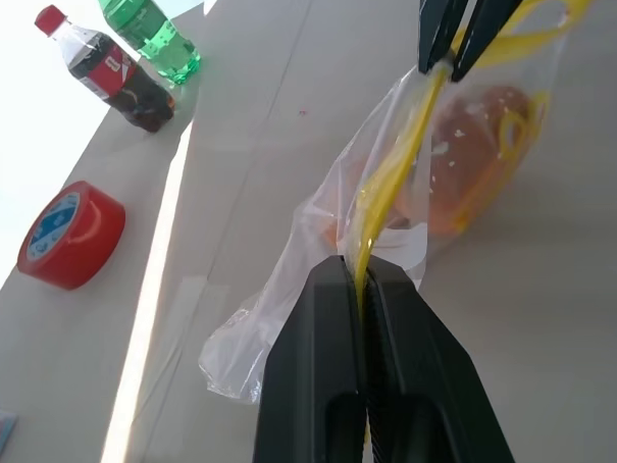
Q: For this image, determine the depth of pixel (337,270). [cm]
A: 8.1 cm
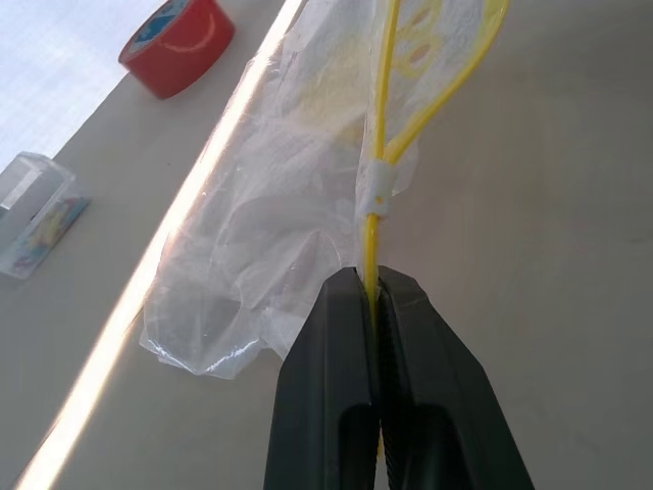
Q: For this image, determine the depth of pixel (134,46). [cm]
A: 39.7 cm
